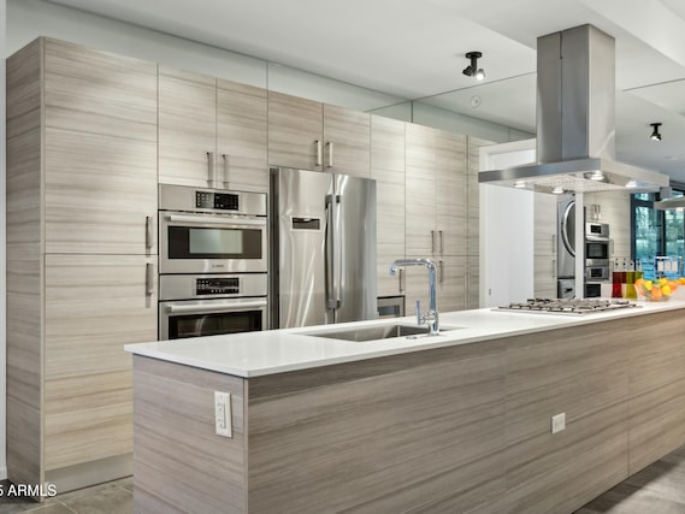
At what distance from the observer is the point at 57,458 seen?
3187 millimetres

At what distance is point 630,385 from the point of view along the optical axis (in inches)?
136

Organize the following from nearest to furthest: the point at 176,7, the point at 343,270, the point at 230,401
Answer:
the point at 230,401, the point at 176,7, the point at 343,270

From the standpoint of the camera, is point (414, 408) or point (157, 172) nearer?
point (414, 408)

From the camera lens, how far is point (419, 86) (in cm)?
545

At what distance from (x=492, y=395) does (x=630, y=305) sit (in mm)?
1744

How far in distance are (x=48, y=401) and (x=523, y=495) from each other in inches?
89.7

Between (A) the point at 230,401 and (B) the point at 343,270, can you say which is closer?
(A) the point at 230,401

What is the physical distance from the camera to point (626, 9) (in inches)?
133

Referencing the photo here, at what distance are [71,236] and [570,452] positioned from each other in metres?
2.65

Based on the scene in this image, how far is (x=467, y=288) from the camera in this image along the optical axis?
5.56 meters

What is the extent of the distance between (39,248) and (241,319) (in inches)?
49.2

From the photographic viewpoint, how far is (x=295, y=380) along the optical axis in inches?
72.5

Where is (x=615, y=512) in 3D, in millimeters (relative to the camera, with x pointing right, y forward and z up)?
(1277, 2942, -1193)

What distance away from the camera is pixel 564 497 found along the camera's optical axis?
2.92 meters

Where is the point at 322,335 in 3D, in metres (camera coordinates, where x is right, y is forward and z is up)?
(-0.09, 2.65, -0.33)

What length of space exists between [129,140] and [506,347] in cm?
224

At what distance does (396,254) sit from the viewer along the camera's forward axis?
4942 mm

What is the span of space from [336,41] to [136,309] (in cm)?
227

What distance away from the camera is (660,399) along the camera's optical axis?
12.3 ft

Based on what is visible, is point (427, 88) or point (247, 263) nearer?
point (247, 263)

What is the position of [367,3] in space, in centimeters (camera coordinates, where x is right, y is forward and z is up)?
(15, 374, 150)

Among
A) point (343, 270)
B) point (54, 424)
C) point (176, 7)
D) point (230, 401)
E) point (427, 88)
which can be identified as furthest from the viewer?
point (427, 88)
